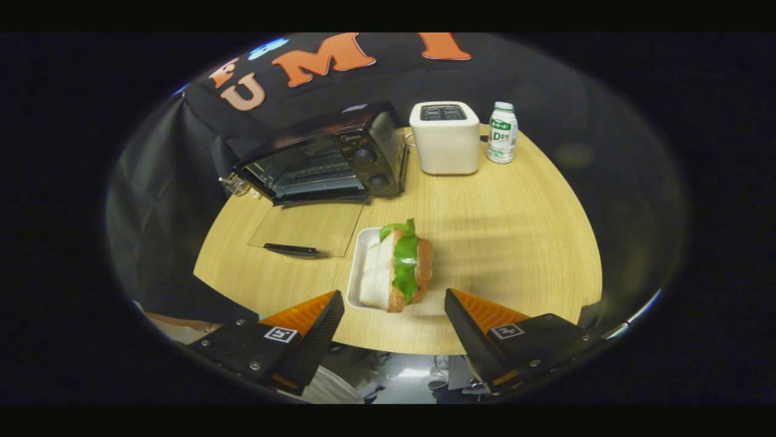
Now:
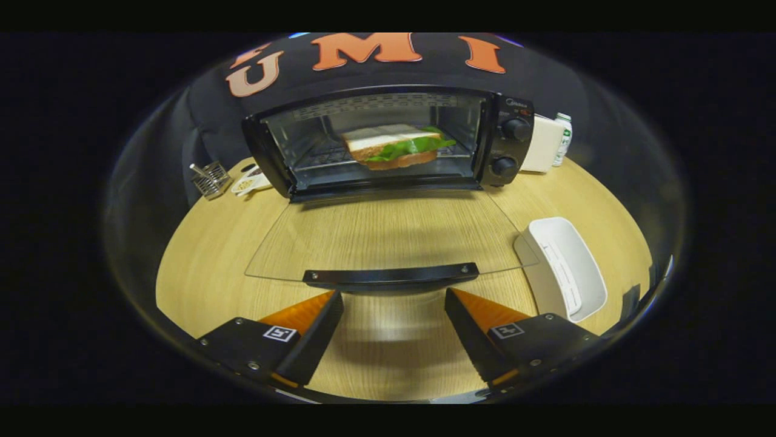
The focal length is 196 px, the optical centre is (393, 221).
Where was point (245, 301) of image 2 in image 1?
[248, 260]
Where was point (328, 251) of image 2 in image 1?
[285, 234]
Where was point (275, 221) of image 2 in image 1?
[265, 216]
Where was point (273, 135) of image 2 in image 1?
[252, 171]
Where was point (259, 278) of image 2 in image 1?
[256, 248]
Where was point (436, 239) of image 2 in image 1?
[333, 231]
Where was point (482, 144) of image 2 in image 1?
[357, 163]
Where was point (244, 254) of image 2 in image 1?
[252, 235]
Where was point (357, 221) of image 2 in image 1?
[303, 216]
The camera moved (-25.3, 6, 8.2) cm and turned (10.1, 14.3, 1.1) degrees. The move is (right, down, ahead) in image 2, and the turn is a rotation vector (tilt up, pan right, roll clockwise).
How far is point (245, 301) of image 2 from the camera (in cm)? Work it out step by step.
Same point in image 1: (248, 260)
Lens distortion: too large to triangulate
Depth by eye ≈ 16.9 cm
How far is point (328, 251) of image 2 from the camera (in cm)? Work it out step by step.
Same point in image 1: (285, 234)
Lens distortion: too large to triangulate
Depth by eye ≈ 22.6 cm
